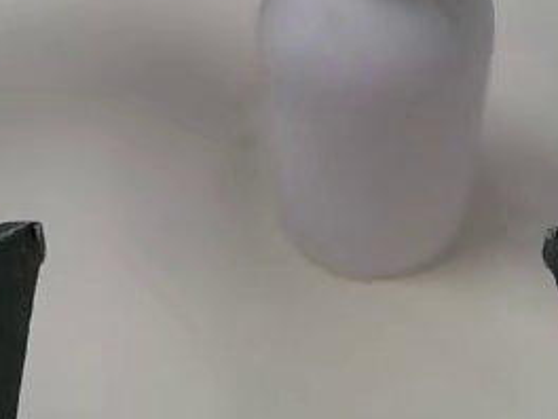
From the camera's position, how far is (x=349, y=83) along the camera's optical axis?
259 mm

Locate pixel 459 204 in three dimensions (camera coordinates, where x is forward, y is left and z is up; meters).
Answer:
(0.318, -0.067, 0.002)

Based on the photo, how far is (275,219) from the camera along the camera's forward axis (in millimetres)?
348

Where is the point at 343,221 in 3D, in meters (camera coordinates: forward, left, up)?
(0.303, -0.023, -0.004)

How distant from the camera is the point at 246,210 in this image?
35.2cm

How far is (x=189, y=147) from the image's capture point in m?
0.38

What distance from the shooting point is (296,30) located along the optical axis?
0.26m

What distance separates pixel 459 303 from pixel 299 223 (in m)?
0.07

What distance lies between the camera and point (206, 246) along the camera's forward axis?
1.115 feet

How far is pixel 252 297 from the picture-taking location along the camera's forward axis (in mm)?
325

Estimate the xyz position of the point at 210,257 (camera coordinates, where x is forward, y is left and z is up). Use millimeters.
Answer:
(337, 28, -19)

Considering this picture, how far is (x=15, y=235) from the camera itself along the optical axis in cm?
9.2

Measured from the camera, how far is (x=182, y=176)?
364 mm

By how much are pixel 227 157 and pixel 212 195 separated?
2.2cm
